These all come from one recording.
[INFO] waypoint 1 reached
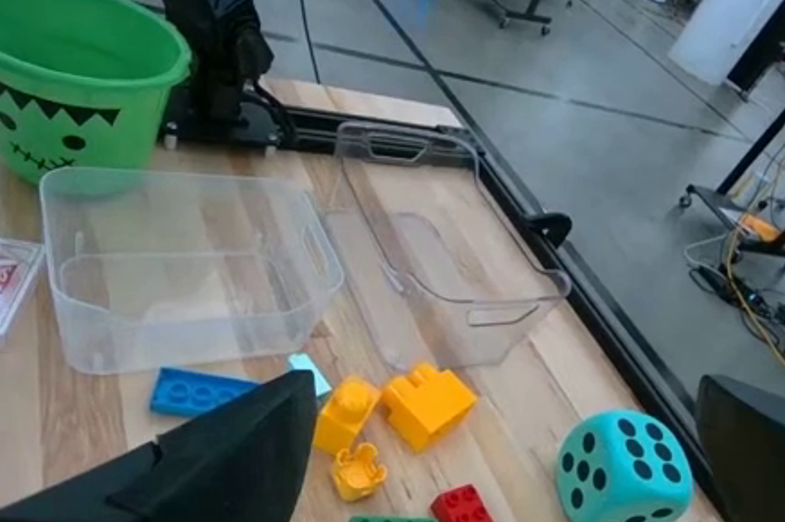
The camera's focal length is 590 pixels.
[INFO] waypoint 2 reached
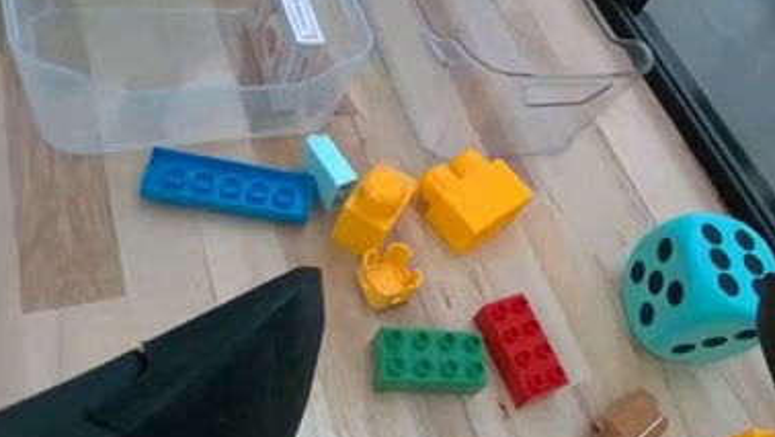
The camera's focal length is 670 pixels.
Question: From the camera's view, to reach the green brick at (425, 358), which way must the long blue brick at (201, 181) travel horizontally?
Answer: Right

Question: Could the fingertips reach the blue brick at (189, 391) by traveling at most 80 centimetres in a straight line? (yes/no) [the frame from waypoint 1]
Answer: Yes

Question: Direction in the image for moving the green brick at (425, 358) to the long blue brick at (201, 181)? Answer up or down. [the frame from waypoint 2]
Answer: Up

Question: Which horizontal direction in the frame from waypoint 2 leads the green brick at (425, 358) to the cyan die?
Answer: Right

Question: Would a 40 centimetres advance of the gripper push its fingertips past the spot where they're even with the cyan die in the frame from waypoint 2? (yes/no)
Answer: Yes

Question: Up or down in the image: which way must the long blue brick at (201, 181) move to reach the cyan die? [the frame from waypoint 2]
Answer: Down

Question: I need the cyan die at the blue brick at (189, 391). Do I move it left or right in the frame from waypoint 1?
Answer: Left

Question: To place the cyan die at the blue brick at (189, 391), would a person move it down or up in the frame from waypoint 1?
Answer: Up

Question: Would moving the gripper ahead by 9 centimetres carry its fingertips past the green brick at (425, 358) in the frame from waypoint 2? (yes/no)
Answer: No

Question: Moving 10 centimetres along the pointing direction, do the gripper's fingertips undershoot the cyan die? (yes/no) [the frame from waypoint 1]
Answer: Yes

